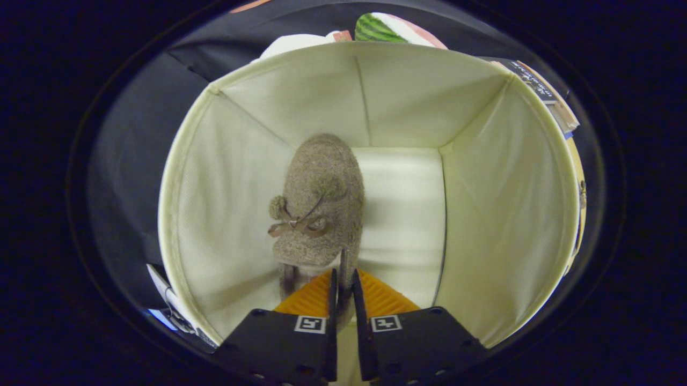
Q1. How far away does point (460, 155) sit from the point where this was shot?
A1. 0.143 m

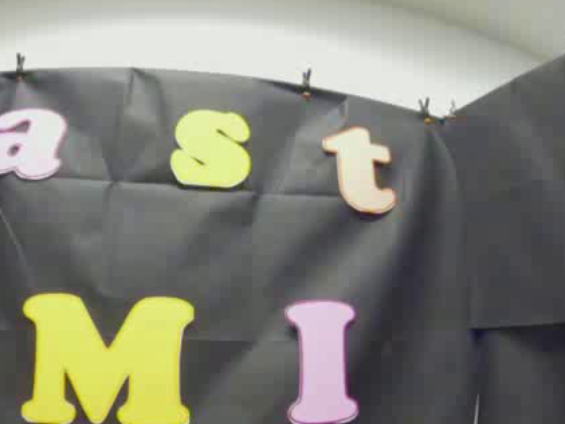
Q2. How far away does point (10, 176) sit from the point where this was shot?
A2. 0.883 m

